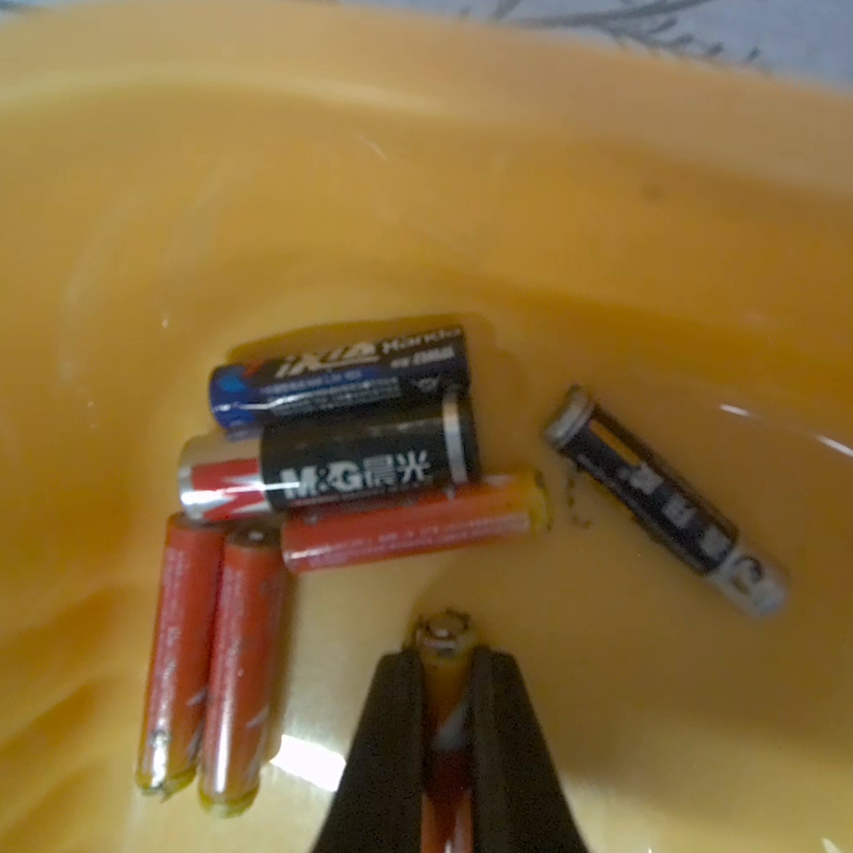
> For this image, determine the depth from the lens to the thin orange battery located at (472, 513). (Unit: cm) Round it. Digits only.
9
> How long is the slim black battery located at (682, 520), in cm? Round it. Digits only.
5
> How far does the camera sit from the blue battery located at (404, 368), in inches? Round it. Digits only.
4
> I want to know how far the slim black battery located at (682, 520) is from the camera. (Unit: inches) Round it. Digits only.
3
